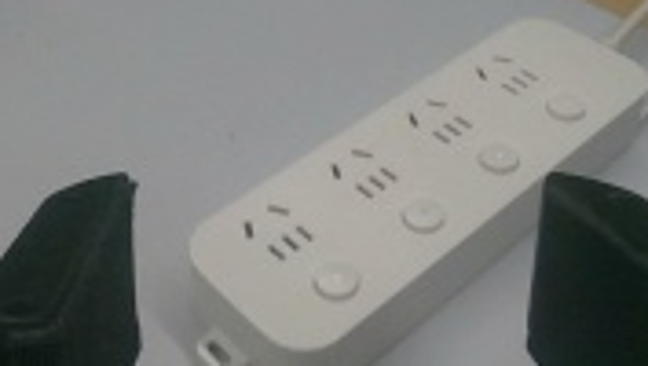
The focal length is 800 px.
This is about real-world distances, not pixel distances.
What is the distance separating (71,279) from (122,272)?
0.64 inches

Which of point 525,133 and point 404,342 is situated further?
point 525,133

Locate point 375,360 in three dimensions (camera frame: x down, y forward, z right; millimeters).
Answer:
(61, 277, 17)

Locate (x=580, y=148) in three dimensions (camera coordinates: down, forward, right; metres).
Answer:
(-0.013, 0.313, 0.096)

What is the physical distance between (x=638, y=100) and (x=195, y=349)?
0.661 ft

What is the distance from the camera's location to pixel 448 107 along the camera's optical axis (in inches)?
12.66

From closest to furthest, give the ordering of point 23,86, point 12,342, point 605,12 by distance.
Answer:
point 12,342, point 23,86, point 605,12

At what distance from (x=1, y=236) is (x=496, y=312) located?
7.65 inches

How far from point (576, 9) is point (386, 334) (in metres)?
0.235

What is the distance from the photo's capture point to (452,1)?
42.9 centimetres

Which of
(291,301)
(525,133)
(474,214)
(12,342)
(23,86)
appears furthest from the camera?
(23,86)

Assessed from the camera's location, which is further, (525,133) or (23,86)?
(23,86)

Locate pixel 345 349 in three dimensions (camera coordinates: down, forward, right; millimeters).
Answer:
(53, 255, 6)

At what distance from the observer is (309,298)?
257 millimetres

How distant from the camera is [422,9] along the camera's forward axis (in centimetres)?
42.5

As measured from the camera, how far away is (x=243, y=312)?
0.253 metres

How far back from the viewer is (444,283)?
284 mm

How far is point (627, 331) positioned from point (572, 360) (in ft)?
0.036

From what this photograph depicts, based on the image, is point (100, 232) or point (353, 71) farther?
point (353, 71)

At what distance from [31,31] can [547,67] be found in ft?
0.846

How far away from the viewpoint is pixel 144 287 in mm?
297

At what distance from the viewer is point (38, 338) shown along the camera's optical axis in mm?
65

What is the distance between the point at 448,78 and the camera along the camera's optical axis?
1.100 ft
